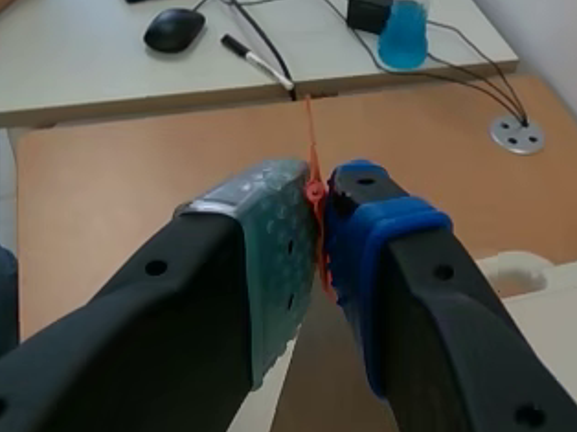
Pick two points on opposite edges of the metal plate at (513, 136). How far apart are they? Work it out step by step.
Actual span ≈ 7.4 cm
Edges: (490, 127), (545, 144)
Span in the image = √((545 − 490)² + (144 − 127)²) = 58 px
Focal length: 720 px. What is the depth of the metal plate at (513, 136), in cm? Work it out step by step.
Distance from the camera = focal length × actual span / span in the image = 720 × 7.4 / 58 = 91.9 cm
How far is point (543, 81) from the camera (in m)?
1.041
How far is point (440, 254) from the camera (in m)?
0.097
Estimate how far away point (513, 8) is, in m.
1.095
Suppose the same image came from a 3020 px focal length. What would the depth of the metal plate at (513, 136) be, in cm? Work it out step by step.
Distance from the camera = focal length × actual span / span in the image = 3020 × 7.4 / 58 = 385.3 cm
